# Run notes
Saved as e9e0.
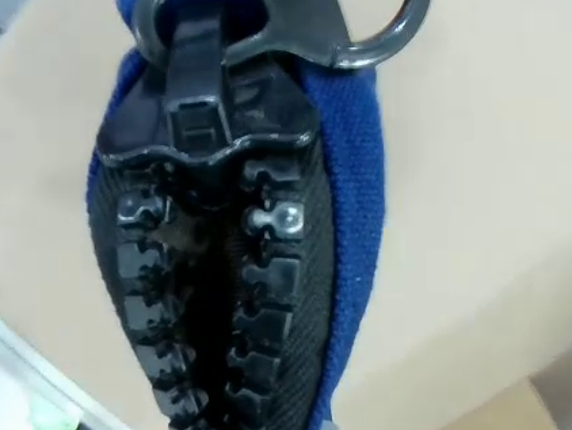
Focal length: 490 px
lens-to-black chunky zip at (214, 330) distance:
7.7 cm.
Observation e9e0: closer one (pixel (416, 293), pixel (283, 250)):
Pixel (283, 250).
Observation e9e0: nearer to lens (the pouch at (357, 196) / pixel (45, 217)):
The pouch at (357, 196).
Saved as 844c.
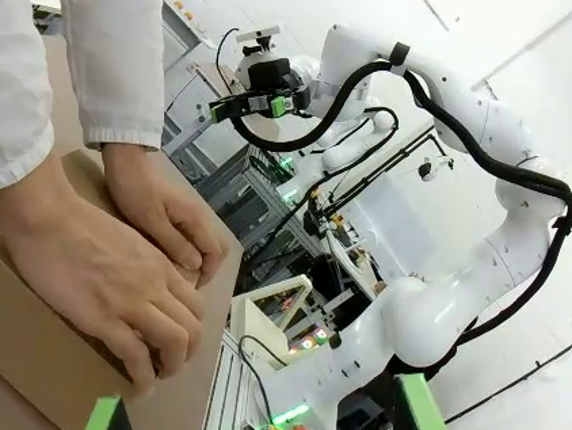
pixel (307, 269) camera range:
278.4 cm.
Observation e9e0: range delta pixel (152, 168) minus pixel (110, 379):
-31.6 cm.
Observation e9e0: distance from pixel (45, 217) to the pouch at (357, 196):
31.4 cm.
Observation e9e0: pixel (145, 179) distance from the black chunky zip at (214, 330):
2.6 cm.
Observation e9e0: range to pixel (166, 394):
7.3 cm.
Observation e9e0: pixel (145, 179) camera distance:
7.3 cm.
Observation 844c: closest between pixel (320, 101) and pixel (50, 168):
Pixel (50, 168).
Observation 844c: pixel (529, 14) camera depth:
379.1 cm.
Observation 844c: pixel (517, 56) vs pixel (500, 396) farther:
Pixel (517, 56).
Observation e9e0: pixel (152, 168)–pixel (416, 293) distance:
31.9 cm.
